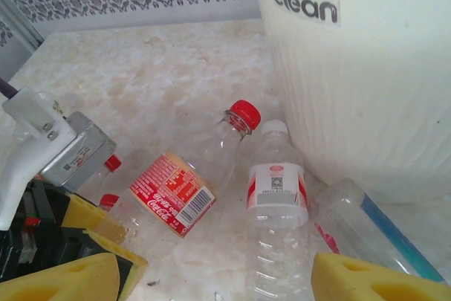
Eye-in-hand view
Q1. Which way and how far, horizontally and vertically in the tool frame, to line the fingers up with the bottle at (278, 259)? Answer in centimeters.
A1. 6.5 cm right, 14.9 cm down

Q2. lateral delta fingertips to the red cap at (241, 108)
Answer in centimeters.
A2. 2.5 cm right

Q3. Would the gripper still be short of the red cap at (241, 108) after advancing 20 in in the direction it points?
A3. nope

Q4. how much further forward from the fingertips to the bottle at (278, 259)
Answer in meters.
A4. about 0.151 m

